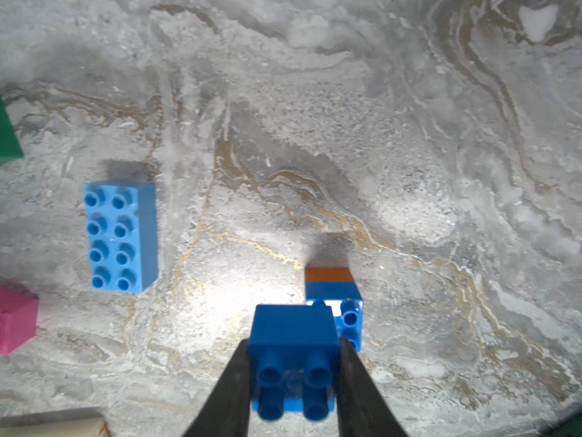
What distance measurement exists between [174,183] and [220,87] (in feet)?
0.211

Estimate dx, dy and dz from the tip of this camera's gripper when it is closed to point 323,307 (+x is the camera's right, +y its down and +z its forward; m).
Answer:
(0.010, -0.015, 0.005)

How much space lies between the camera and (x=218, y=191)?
0.534 feet

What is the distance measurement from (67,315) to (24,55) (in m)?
0.163

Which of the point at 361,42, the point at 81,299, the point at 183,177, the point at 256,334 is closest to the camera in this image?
the point at 256,334

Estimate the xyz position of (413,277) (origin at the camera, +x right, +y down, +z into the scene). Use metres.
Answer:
(0.086, 0.038, 0.170)

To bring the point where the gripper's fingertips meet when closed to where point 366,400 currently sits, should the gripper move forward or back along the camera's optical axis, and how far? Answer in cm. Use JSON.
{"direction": "back", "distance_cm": 3.2}

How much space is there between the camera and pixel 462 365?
183 mm

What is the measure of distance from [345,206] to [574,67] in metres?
0.154

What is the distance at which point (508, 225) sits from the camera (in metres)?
0.160

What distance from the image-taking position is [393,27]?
0.139 meters

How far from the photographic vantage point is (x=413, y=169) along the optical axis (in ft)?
0.509

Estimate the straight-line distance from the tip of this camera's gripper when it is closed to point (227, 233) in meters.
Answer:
0.094

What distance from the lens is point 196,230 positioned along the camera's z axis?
6.66 inches

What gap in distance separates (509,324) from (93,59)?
0.323 m

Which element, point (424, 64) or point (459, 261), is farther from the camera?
point (459, 261)

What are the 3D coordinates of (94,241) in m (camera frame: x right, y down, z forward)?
(-0.121, 0.013, 0.154)

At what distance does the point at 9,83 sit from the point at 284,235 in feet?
0.633

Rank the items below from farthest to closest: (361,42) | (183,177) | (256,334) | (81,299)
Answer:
1. (81,299)
2. (183,177)
3. (361,42)
4. (256,334)

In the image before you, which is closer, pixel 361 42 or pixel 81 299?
pixel 361 42

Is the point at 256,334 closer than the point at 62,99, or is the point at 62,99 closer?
the point at 256,334

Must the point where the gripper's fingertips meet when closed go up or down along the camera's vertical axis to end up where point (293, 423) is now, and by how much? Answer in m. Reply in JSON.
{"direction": "down", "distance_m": 0.104}

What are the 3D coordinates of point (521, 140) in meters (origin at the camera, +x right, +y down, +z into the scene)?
(0.145, -0.046, 0.149)

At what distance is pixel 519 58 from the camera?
14.0 cm

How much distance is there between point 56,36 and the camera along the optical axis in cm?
14.7

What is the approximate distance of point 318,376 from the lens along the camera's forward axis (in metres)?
0.085

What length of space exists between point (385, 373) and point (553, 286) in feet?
0.432
